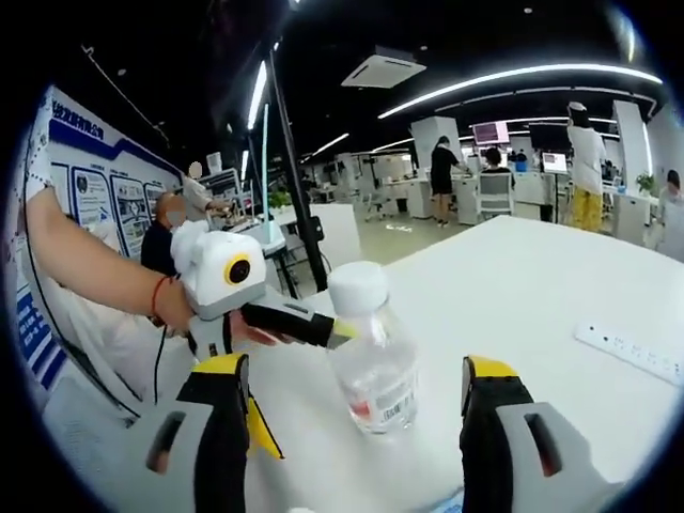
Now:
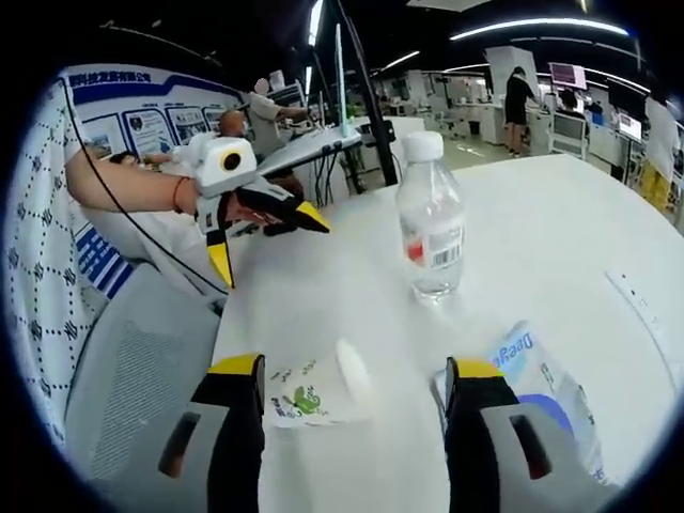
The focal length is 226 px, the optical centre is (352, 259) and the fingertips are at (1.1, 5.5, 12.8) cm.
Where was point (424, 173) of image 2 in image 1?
[365, 326]
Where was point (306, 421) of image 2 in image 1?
out of view
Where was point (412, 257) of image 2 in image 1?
[356, 412]
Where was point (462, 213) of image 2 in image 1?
[412, 364]
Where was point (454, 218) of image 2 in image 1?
[403, 374]
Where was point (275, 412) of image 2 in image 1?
out of view
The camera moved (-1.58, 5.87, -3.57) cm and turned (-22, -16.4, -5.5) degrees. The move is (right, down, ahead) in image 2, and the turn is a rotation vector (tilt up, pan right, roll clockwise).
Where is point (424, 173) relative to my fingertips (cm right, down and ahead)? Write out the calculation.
Match in image 1: (365, 326)
Lens distortion: too large to triangulate
Depth ≈ 15.5 cm
Right of the camera ≈ 5.4 cm
Down from the camera ≈ -6.5 cm
From the fingertips = (right, down, depth) − fingertips = (5.4, -6.5, 15.5) − (1.1, 5.5, 12.8) = (4.3, -12.0, 2.7) cm
Between the fingers? no
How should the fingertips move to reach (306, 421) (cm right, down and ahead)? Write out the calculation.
Match in image 1: out of view, so can't triangulate
Depth ≈ 13.7 cm
Right of the camera ≈ -3.6 cm
Down from the camera ≈ 12.4 cm
From the fingertips = (right, down, depth) − fingertips = (-3.6, 12.4, 13.7) − (1.1, 5.5, 12.8) = (-4.7, 6.9, 0.9) cm
Between the fingers? no
